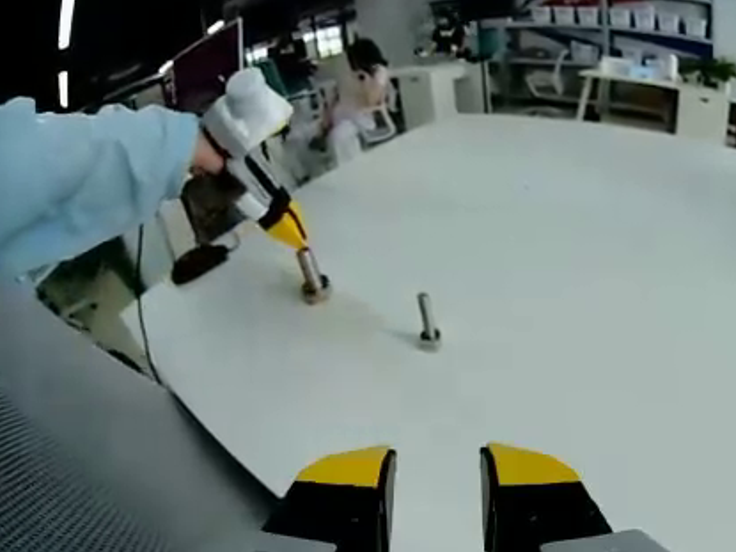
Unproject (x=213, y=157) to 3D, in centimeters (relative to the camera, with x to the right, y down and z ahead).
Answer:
(-16.0, -11.9, 34.5)

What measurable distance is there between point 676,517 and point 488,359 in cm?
21.7

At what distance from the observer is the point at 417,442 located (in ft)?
0.89

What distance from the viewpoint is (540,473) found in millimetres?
81

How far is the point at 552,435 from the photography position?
0.789 feet

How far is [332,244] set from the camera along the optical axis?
573 mm

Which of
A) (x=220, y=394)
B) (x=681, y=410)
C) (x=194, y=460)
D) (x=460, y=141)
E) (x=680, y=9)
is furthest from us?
(x=680, y=9)

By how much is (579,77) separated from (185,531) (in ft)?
16.47

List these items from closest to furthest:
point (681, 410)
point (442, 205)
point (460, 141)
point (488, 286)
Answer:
point (681, 410) < point (488, 286) < point (442, 205) < point (460, 141)

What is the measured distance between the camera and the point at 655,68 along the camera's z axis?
6.805 ft

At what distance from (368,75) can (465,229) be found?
216.4cm

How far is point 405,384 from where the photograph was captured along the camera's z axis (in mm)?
322

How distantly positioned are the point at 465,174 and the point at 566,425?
0.56 m

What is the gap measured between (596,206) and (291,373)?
50.2 centimetres

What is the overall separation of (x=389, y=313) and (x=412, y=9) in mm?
6541

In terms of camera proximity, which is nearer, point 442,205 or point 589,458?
point 589,458

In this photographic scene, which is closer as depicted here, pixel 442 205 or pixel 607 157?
pixel 442 205

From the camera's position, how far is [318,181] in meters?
0.85

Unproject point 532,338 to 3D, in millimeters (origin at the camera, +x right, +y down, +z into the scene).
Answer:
(155, 59, 328)

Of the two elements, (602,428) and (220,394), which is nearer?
(602,428)

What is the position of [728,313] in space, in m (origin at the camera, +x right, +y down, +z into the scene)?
(0.386, 0.040, 0.264)

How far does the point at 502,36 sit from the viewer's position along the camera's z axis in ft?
11.13

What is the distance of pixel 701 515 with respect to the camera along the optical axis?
13.7 centimetres
